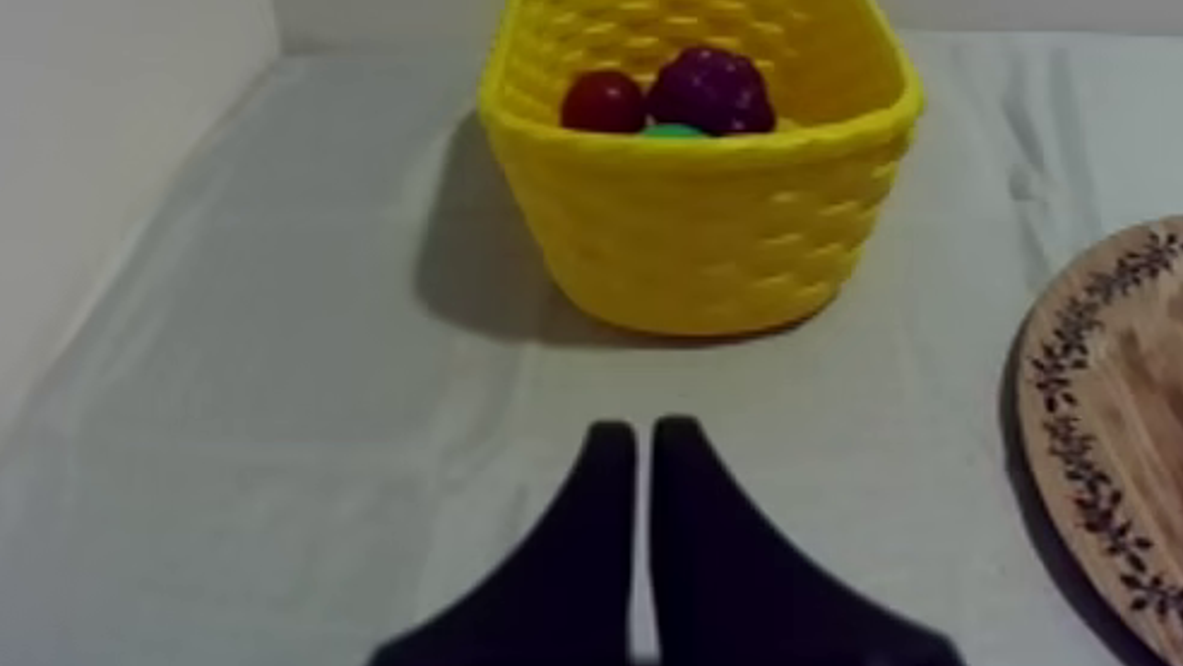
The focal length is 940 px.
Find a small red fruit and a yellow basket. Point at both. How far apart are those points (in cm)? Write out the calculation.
Small red fruit: pixel (607, 106), depth ≈ 52.1 cm
Yellow basket: pixel (700, 232), depth ≈ 38.0 cm
Gap across the image ≈ 8.2 cm
Depth gap = 52.1 − 38.0 = 14.1 cm
Distance = √(gap across the image² + depth gap²) = √(8.2² + 14.1²) = 16.3 cm
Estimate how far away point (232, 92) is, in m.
0.674
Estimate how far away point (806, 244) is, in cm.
38.9
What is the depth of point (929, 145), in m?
0.545
